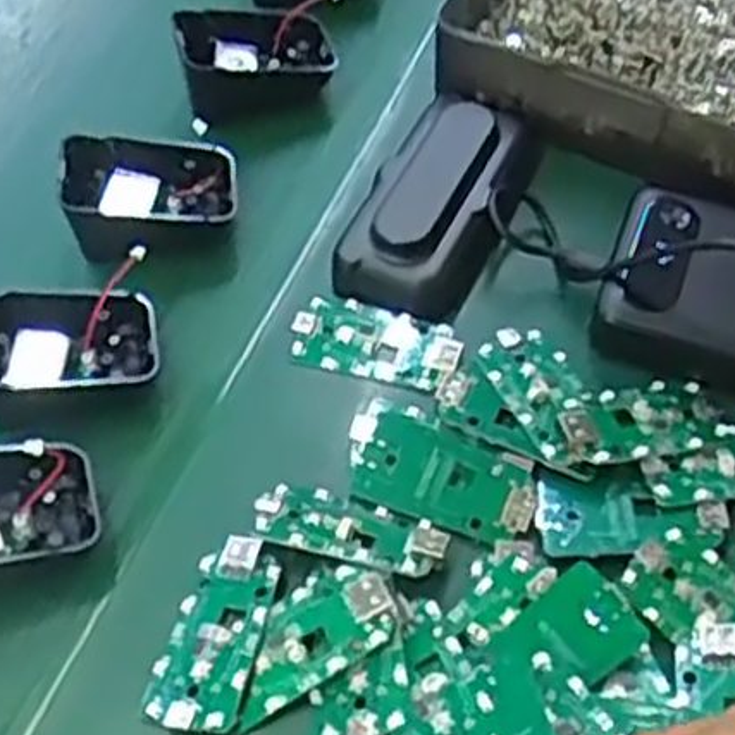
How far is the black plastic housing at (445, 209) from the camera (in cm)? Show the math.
Endpoints: (491, 108), (379, 307)
Actual size ~ 9.2 cm
Size in the image = sqrt((491 - 379)**2 + (307 - 108)**2) = 228 px
Focal length ~ 1170 px
Distance = focal length * actual size / size in the image = 1170 * 9.2 / 228 = 47.2 cm
